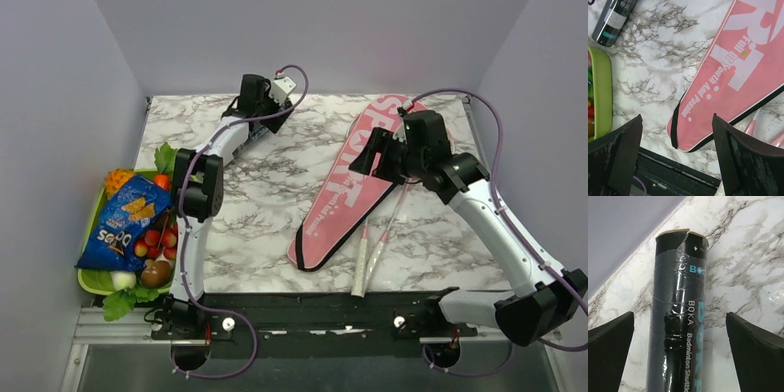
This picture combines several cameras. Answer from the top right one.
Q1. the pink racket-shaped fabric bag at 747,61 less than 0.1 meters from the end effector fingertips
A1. nope

